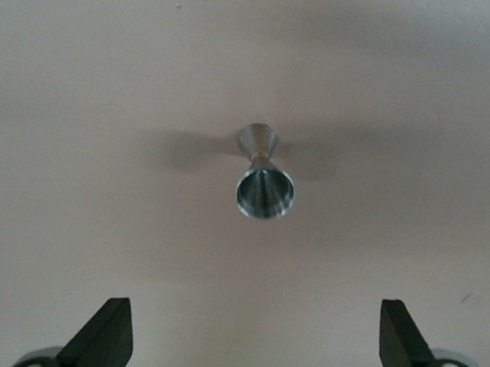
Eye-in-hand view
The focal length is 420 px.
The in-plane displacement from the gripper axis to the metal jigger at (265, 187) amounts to 0.4 cm left and 2.8 cm up.
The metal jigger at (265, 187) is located 18.3 cm from the end effector's fingertips.
